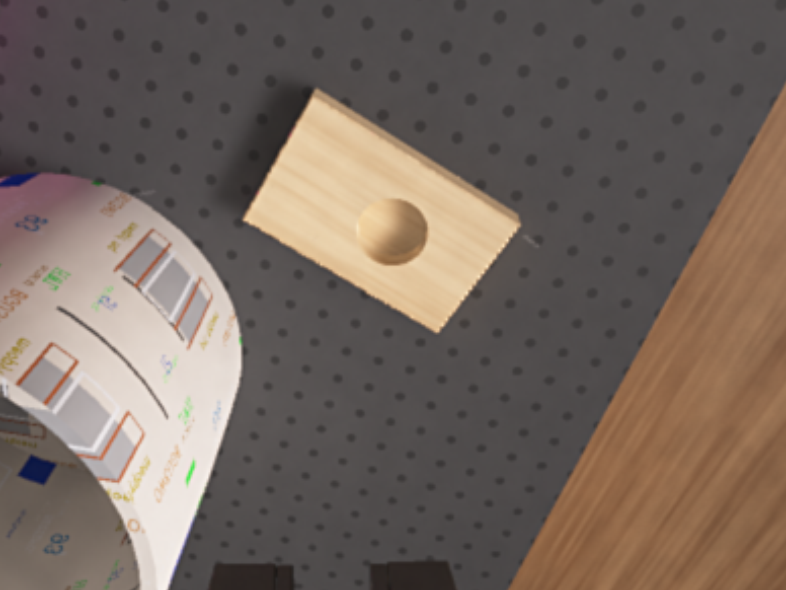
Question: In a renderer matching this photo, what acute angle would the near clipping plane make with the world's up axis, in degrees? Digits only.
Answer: 65

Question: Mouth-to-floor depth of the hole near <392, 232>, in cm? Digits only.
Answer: 0.8

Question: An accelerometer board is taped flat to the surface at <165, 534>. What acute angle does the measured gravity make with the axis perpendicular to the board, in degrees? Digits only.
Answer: 90

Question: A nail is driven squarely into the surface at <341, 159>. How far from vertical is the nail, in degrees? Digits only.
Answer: 0

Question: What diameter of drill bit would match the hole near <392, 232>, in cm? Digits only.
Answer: 2.0

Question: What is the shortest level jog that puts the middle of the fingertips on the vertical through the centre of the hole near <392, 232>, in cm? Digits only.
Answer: 0.5

